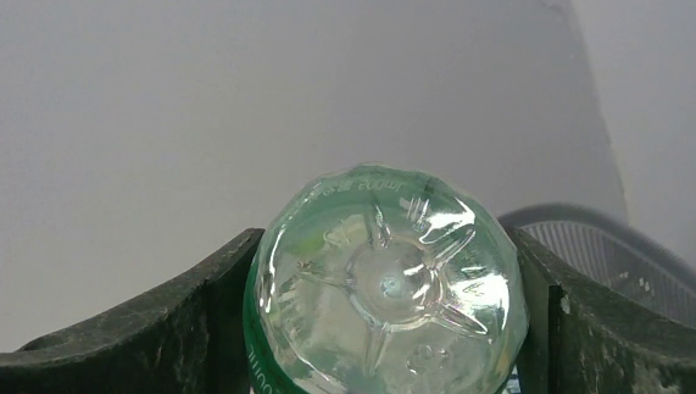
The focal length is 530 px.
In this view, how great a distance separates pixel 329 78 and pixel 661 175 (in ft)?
1.129

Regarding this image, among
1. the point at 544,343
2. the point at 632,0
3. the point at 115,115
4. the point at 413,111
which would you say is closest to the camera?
the point at 544,343

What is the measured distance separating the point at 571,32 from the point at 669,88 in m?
0.130

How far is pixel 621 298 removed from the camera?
91mm

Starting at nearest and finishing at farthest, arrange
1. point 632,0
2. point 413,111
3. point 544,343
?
point 544,343
point 632,0
point 413,111

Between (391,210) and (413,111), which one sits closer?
(391,210)

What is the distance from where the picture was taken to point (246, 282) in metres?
0.121

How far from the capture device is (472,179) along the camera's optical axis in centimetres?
55.9

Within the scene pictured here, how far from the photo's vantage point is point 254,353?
0.106 metres

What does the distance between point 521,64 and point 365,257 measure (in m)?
0.460

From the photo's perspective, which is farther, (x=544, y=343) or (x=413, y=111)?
(x=413, y=111)

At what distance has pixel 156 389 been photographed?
8.3cm

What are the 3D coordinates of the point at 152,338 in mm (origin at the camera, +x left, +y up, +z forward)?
(29, -21, 83)

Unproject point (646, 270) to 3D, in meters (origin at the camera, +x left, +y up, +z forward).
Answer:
(-0.217, -0.054, 0.363)

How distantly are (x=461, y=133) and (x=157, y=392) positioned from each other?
0.479 m

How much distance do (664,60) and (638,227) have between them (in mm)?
286

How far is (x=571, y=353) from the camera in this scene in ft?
0.273

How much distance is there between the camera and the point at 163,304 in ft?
0.319

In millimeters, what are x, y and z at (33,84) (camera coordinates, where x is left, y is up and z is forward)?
(252, 91, 451)

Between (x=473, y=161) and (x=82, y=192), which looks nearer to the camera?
(x=82, y=192)

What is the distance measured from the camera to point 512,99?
0.524 metres

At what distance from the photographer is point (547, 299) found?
96mm

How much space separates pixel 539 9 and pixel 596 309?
48.0 cm
